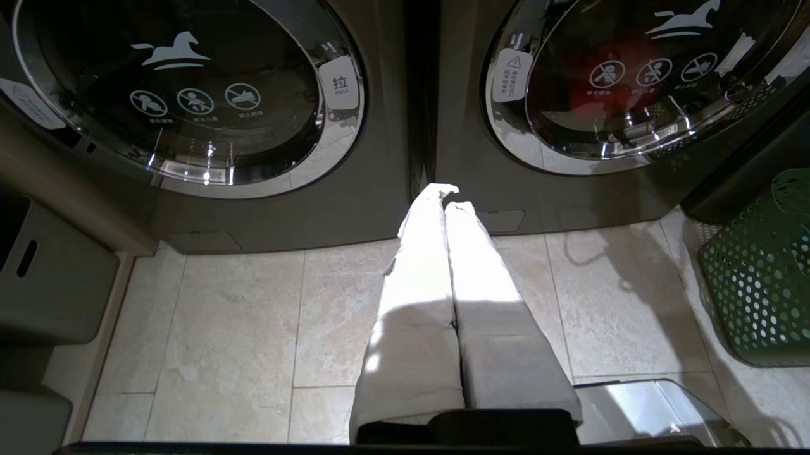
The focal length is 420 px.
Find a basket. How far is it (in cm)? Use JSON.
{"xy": [759, 297], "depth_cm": 88.7}
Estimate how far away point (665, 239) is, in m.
1.15
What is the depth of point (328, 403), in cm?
99.2
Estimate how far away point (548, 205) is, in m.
1.03
